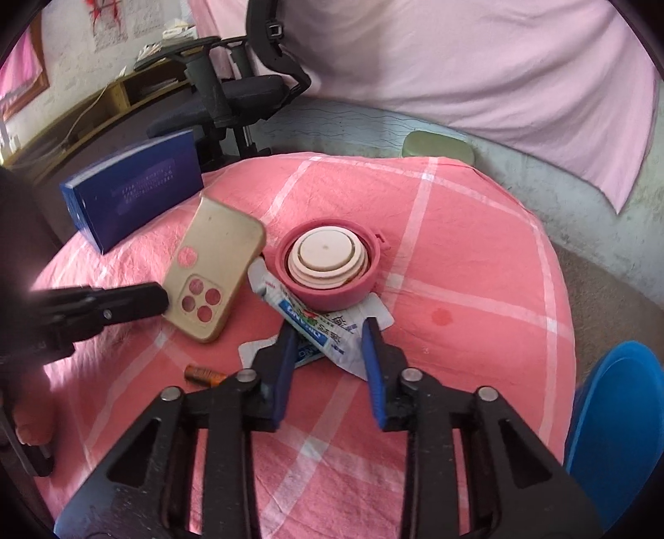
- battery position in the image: (x=206, y=374)
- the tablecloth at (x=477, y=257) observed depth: 0.141 meters.
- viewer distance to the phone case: 0.131 meters.
